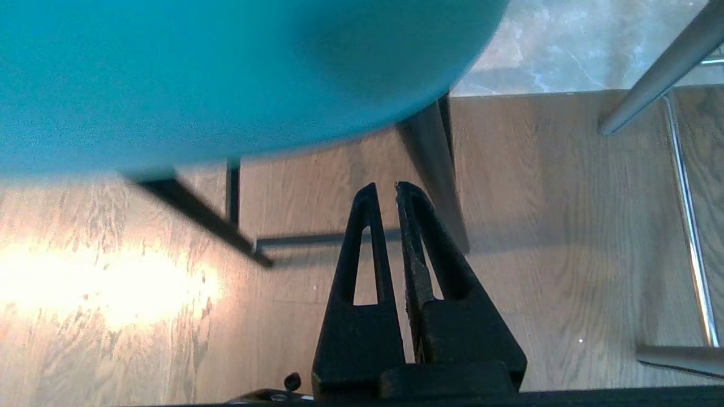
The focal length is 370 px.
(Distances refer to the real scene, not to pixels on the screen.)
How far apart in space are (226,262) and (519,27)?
0.824 metres

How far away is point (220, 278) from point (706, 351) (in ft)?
2.676

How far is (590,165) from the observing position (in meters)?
0.697

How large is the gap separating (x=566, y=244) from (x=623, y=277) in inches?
4.15

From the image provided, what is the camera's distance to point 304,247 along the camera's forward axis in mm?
772

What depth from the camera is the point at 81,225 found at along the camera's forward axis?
89.9cm

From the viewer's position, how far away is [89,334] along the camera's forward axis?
0.819 metres

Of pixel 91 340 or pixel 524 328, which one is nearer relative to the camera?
pixel 524 328

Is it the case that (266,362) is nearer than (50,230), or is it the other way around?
(266,362)

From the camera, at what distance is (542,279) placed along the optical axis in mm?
666

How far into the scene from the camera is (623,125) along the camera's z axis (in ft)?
2.168

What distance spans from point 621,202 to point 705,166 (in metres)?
0.157

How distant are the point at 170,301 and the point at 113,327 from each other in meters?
0.148

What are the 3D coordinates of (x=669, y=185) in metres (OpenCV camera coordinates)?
(0.557, -0.035, 0.663)

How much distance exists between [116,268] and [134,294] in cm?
8.5

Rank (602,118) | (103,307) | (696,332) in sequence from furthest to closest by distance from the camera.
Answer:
(103,307), (602,118), (696,332)

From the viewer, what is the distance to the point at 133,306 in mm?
815

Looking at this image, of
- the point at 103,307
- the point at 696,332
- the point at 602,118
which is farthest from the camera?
the point at 103,307

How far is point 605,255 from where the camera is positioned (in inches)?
25.75

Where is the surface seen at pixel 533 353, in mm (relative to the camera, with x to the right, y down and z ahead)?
(295, 261, 637)

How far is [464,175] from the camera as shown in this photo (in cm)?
74.3

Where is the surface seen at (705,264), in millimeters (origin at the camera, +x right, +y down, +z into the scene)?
(580, 103, 619)
